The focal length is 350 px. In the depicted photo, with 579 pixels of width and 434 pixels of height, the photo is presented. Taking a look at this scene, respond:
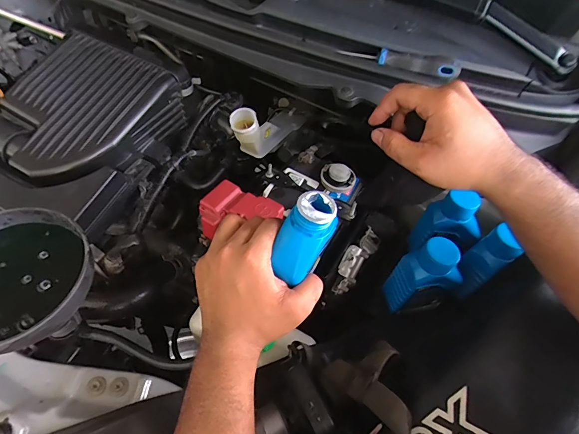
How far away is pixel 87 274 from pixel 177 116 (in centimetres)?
36.5

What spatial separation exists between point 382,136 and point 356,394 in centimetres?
24.8

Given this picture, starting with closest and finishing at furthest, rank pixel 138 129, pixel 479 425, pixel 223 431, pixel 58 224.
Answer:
pixel 223 431 → pixel 479 425 → pixel 58 224 → pixel 138 129

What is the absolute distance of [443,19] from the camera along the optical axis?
1.516 feet

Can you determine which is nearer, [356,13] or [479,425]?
[479,425]

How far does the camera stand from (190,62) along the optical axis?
2.935 ft

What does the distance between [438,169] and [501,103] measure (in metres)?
0.212

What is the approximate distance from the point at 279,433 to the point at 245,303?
0.144 m

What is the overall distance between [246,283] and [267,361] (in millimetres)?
173

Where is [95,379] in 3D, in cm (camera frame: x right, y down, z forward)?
(-21.6, 18.1, 39.0)

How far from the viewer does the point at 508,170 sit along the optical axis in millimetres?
297

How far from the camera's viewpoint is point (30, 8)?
85.2 cm

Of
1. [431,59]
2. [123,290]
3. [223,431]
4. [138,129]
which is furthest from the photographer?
[123,290]

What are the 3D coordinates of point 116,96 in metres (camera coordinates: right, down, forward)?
(-0.269, -0.188, 0.547)

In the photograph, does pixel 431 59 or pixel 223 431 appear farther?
pixel 431 59

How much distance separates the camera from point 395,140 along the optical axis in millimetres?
324

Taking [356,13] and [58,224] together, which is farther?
[356,13]

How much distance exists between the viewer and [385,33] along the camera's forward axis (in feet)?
1.461

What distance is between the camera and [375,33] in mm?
447

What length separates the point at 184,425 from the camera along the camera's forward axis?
0.280 m

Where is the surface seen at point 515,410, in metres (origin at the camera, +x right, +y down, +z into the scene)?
(0.199, 0.171, 0.310)

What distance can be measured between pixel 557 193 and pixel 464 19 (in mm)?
283

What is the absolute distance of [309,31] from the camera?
471 mm
